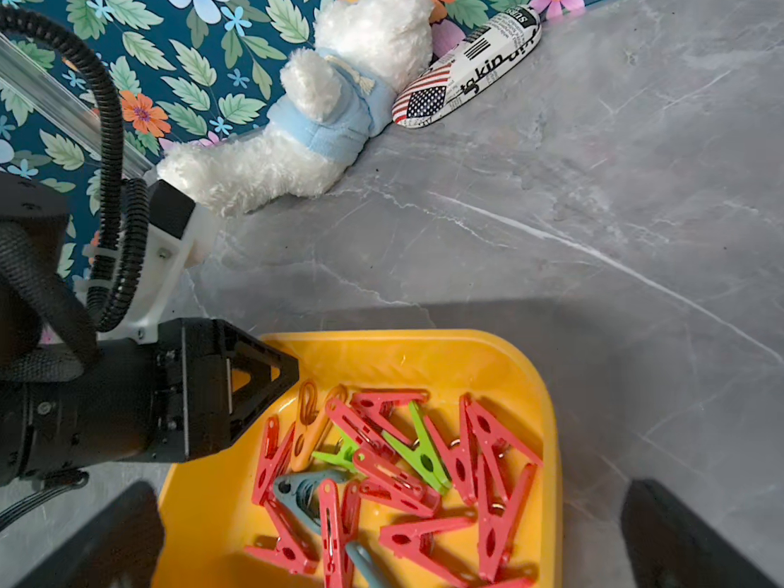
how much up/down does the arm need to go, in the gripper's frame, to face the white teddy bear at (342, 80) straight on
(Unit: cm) Roughly 1.4 cm up.
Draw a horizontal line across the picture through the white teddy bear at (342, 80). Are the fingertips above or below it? In the picture, the fingertips are below the white teddy bear at (342, 80).
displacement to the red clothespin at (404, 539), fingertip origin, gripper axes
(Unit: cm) 1.3 cm to the right, 17.7 cm down and 10.8 cm forward to reach the red clothespin at (404, 539).
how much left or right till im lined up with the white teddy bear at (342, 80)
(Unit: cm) For the white teddy bear at (342, 80): 3.6 cm to the left.
